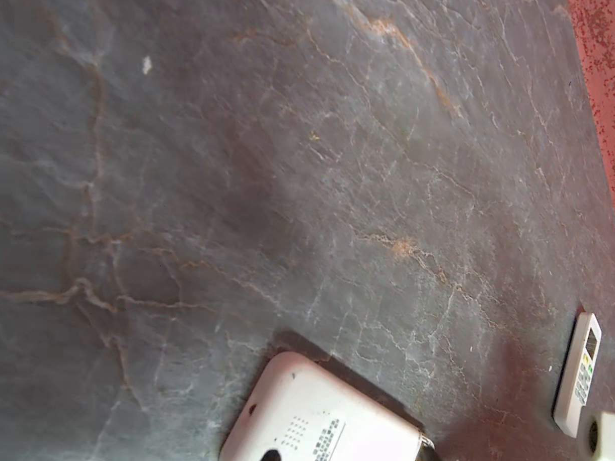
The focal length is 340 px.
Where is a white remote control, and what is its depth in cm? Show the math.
Pixel: (586, 340)
Endpoints: (564, 431), (592, 313)
Size in pixels = √((592 - 564)² + (431 - 313)²) = 121 px
Physical size ≈ 13.3 cm
Distance from the camera = focal length · physical size / size in pixels = 340 · 13.3 / 121 = 37.4 cm
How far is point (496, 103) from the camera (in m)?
0.267
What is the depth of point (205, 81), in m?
0.128
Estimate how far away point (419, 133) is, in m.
0.209
